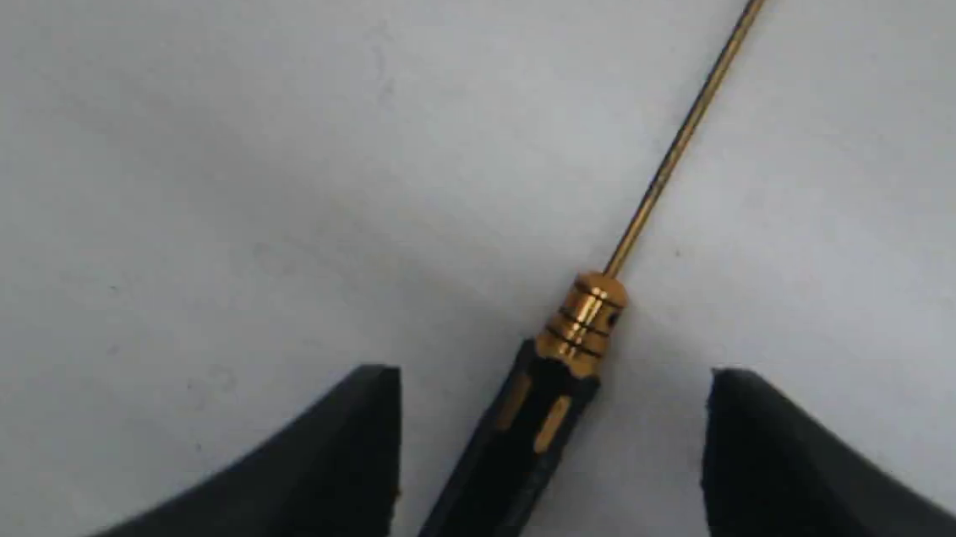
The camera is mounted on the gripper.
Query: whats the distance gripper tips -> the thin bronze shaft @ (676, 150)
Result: 73 mm
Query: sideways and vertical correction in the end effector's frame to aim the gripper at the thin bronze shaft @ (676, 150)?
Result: Right: 27 mm / up: 30 mm
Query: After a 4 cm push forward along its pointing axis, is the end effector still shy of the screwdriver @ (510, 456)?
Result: No
